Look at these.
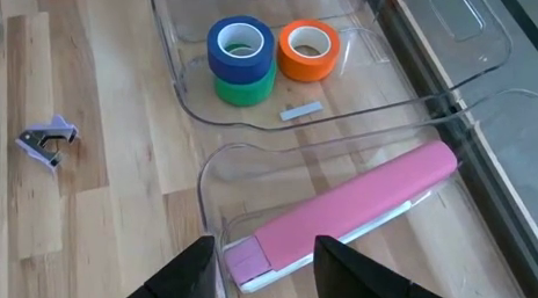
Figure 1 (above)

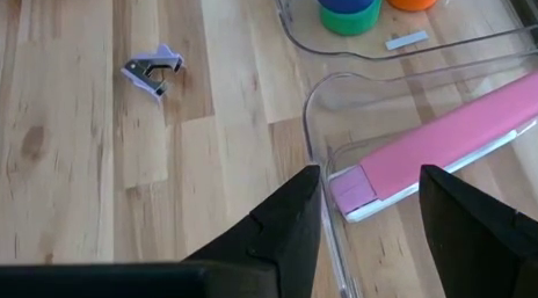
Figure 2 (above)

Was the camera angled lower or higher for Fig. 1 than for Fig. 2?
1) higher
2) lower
1
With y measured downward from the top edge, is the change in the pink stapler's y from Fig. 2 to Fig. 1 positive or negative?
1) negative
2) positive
2
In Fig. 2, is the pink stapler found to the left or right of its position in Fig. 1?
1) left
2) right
2
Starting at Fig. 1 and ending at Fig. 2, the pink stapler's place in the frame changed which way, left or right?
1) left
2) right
2
